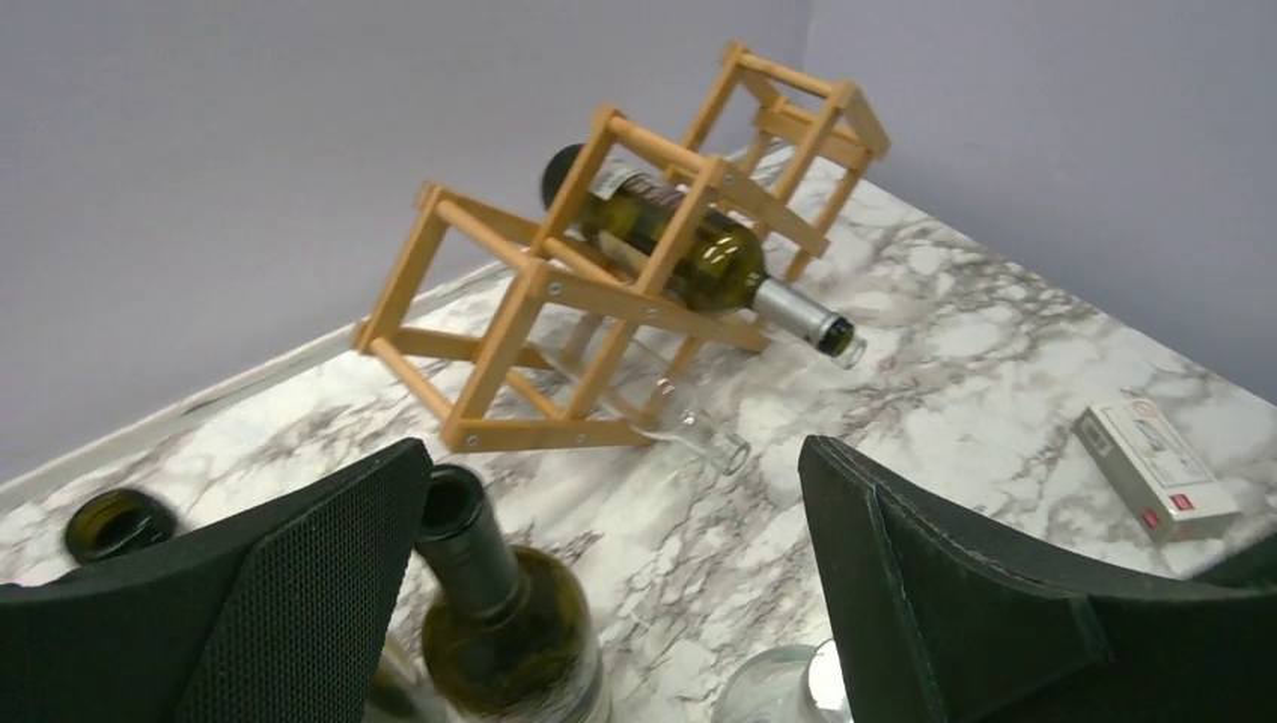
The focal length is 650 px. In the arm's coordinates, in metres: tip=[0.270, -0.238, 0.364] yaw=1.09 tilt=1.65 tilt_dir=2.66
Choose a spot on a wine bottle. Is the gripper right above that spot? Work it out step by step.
Wine bottle: at (512, 655)
Spot straight below the gripper: below the image
Offset right in the image ~ -0.047 m
Offset up in the image ~ 0.008 m
Image right, in the arm's axes = (cos(yaw), sin(yaw)) = (cos(1.09), sin(1.09)) = (0.462, 0.887)
Image up, in the arm's axes = (-sin(yaw), cos(yaw)) = (-0.887, 0.462)
Move = offset right * image right + offset up * image up = -0.047 * (0.462, 0.887) + 0.008 * (-0.887, 0.462) = (-0.029, -0.038) m
New position = tip + move = (0.270, -0.238) + (-0.029, -0.038) = (0.241, -0.276) m
Distance to move = sqrt((-0.029)**2 + (-0.038)**2) = 0.048 m
Lined up (within 0.02 m)? 0.048 >= 0.02, so no
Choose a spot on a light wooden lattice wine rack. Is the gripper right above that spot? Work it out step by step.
Light wooden lattice wine rack: at (565, 274)
Spot straight below the gripper: below the image
Offset right in the image ~ -0.037 m
Offset up in the image ~ 0.206 m
Image right, in the arm's axes = (cos(yaw), sin(yaw)) = (cos(1.09), sin(1.09)) = (0.462, 0.887)
Image up, in the arm's axes = (-sin(yaw), cos(yaw)) = (-0.887, 0.462)
Move = offset right * image right + offset up * image up = -0.037 * (0.462, 0.887) + 0.206 * (-0.887, 0.462) = (-0.200, 0.062) m
New position = tip + move = (0.270, -0.238) + (-0.200, 0.062) = (0.070, -0.176) m
Distance to move = sqrt((-0.200)**2 + 0.062**2) = 0.209 m
Lined up (within 0.02 m)? 0.209 >= 0.02, so no
